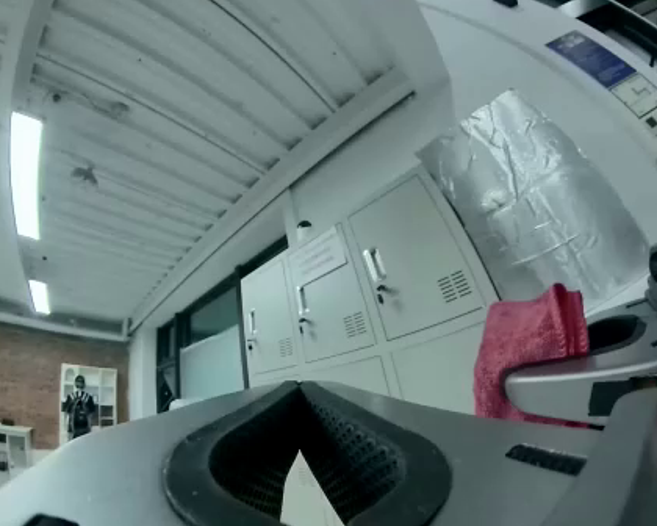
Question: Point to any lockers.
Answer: (388,282)

